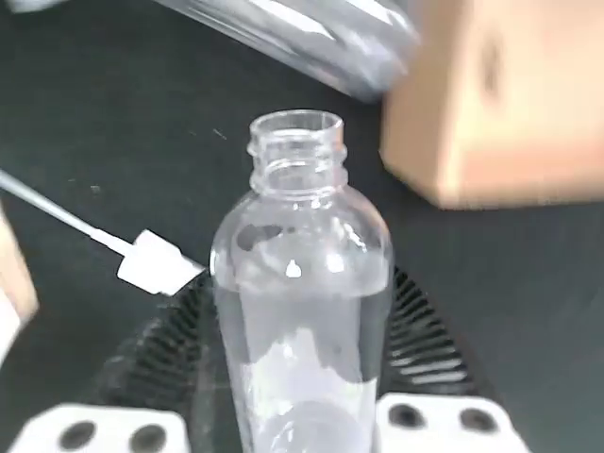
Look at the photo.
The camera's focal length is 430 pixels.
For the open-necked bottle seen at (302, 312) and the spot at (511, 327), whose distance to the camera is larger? the spot at (511, 327)
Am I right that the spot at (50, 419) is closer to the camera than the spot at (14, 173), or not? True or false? true
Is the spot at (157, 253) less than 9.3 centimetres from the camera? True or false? false
